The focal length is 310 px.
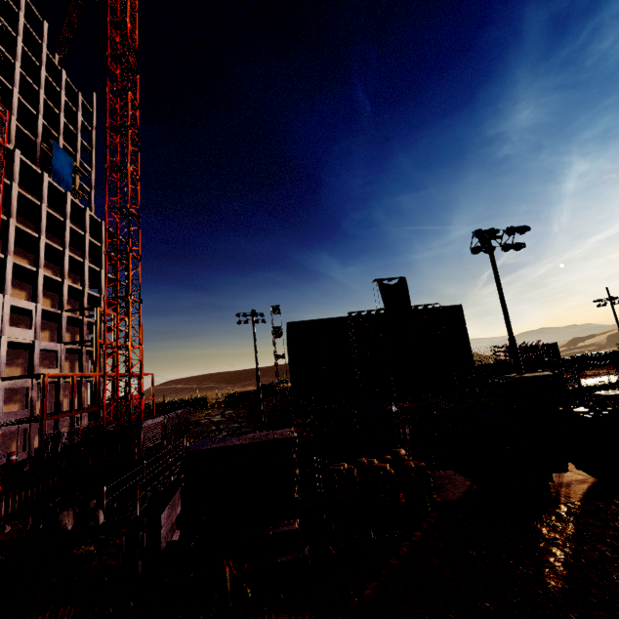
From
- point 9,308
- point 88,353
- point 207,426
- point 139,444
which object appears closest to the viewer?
point 139,444

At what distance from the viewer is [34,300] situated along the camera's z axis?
3395cm

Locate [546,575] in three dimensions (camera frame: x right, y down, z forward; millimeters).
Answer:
(5598, 6290, 7381)

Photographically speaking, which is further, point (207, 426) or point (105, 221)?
point (207, 426)

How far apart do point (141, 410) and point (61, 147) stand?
1675 inches

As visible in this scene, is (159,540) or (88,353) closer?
(159,540)

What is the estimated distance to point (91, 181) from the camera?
54008 millimetres

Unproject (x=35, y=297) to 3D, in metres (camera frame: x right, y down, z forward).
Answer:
(-29.74, -1.31, 34.04)

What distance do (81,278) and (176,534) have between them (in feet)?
141

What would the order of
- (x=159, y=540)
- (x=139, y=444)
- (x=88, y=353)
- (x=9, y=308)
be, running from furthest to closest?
(x=88, y=353)
(x=9, y=308)
(x=139, y=444)
(x=159, y=540)

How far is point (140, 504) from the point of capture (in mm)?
15070

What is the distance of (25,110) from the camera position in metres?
41.8

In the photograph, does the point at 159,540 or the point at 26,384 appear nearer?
the point at 159,540

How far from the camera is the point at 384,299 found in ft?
132

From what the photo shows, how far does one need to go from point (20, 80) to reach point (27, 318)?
32343mm

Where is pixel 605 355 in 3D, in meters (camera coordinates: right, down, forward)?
(49.75, 7.80, 52.29)

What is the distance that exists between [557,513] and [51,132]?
218 ft

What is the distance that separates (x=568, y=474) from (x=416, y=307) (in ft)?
100

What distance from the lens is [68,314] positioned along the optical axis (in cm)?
3923

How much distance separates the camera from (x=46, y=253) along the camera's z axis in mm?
39440

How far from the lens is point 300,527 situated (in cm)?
1060

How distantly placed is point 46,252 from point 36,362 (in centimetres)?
1477

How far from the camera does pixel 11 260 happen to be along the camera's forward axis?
3112 cm
